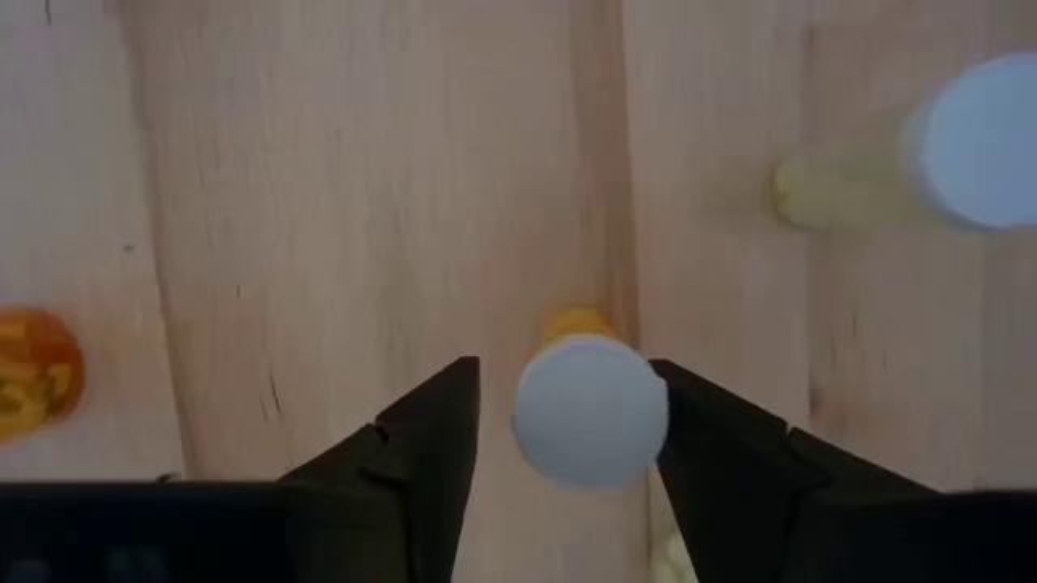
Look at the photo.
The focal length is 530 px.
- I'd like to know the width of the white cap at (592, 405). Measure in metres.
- Just about 0.025 m.
